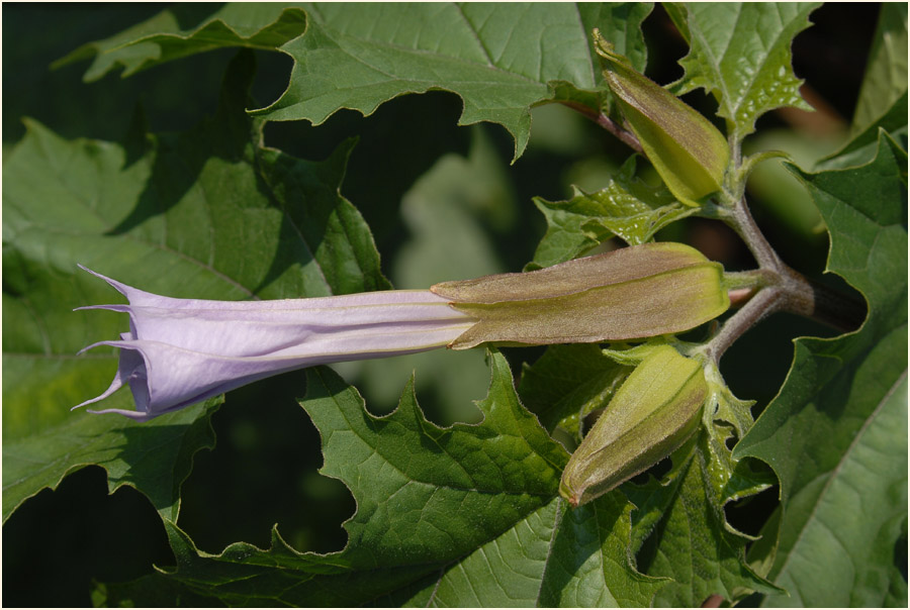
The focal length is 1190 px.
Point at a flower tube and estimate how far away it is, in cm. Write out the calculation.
Location: (402, 319)
Edges: (84, 349), (721, 284)
Size in pixels = sqrt((721 - 84)^2 + (349 - 284)^2) = 640 px
Physical size ≈ 8.4 cm
Distance = focal length * physical size / size in pixels = 1190 * 8.4 / 640 = 15.6 cm
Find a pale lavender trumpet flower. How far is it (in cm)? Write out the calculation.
Location: (261, 338)
Edges: (82, 350), (470, 317)
Size in pixels = sqrt((470 - 82)^2 + (350 - 317)^2) = 389 px
Physical size ≈ 5.0 cm
Distance = focal length * physical size / size in pixels = 1190 * 5.0 / 389 = 15.3 cm
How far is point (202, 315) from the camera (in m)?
0.15
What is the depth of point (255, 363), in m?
0.15
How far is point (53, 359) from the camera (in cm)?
19.9
